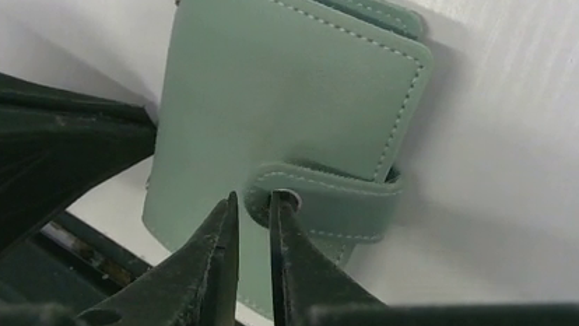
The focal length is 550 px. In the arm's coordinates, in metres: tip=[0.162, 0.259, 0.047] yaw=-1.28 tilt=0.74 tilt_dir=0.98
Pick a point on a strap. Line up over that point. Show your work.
Strap: pixel (343, 207)
Where the gripper would land: (259, 208)
Error right in the picture ≈ 0.021 m
Error up in the picture ≈ 0.001 m
Picture right, in the arm's axes = (cos(yaw), sin(yaw)) = (cos(-1.28), sin(-1.28)) = (0.287, -0.958)
Picture up, in the arm's axes = (-sin(yaw), cos(yaw)) = (0.958, 0.287)
Move = error right · picture right + error up · picture up = 0.021 · (0.287, -0.958) + 0.001 · (0.958, 0.287) = (0.007, -0.020) m
New position = tip + move = (0.162, 0.259) + (0.007, -0.020) = (0.169, 0.239) m
Distance to move = √(0.007² + (-0.020)²) = 0.021 m
Already lined up (within 0.02 m)? 0.021 ≥ 0.02, so no
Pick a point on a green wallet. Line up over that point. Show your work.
Green wallet: pixel (295, 77)
Where the gripper would land: (259, 208)
Error right in the picture ≈ 0.005 m
Error up in the picture ≈ 0.035 m
Picture right, in the arm's axes = (cos(yaw), sin(yaw)) = (cos(-1.28), sin(-1.28)) = (0.287, -0.958)
Picture up, in the arm's axes = (-sin(yaw), cos(yaw)) = (0.958, 0.287)
Move = error right · picture right + error up · picture up = 0.005 · (0.287, -0.958) + 0.035 · (0.958, 0.287) = (0.035, 0.005) m
New position = tip + move = (0.162, 0.259) + (0.035, 0.005) = (0.197, 0.264) m
Distance to move = √(0.035² + 0.005²) = 0.035 m
Already lined up (within 0.02 m)? 0.035 ≥ 0.02, so no
